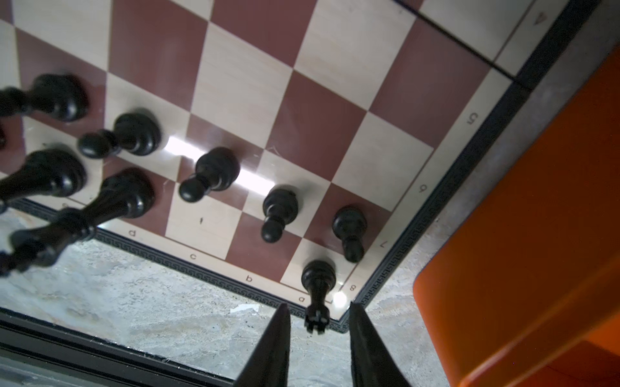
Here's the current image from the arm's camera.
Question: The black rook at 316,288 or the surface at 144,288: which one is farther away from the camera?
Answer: The surface at 144,288

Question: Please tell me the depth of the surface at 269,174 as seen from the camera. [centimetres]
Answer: About 9.5 centimetres

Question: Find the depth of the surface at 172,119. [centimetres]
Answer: About 8.7 centimetres

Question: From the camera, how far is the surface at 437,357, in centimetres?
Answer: About 16.6 centimetres

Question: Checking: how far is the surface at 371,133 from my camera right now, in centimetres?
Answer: About 8.7 centimetres

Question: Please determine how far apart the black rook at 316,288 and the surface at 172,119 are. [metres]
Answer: About 0.092 metres

